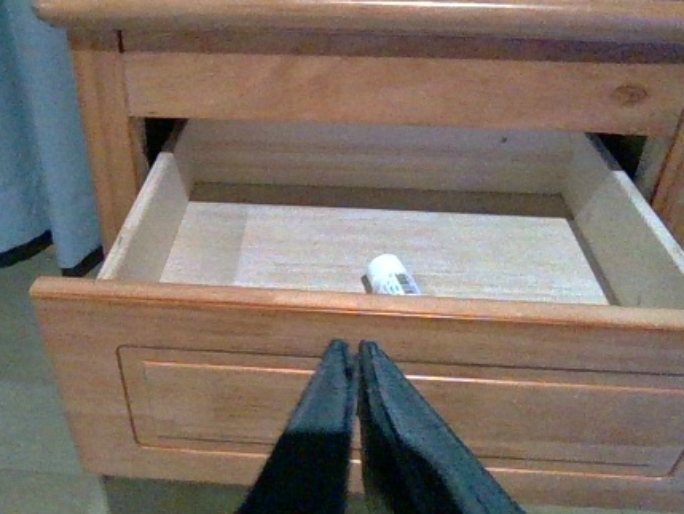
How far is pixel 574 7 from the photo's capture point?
0.388 meters

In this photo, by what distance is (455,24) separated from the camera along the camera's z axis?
0.392 m

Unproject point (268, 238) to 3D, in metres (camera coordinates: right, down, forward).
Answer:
(-0.060, -0.015, 0.519)

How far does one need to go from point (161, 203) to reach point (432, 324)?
0.248 m

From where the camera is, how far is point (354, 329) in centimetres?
30.4

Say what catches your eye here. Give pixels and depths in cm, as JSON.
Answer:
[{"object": "tiny white medicine bottle", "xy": [389, 275], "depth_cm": 44.6}]

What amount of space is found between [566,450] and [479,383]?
0.072 metres

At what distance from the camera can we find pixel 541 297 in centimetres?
47.6

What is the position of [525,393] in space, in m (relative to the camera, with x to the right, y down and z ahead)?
(0.091, 0.068, 0.328)

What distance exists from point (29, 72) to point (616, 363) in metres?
0.692

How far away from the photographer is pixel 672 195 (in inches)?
18.60

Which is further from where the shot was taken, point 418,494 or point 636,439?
point 636,439

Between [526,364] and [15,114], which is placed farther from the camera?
[15,114]

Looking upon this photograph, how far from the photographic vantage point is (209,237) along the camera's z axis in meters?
0.516

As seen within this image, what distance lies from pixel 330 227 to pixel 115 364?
25.7cm

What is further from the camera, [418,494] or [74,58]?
[74,58]

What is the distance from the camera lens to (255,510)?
0.066 m

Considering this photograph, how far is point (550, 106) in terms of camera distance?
1.433 feet
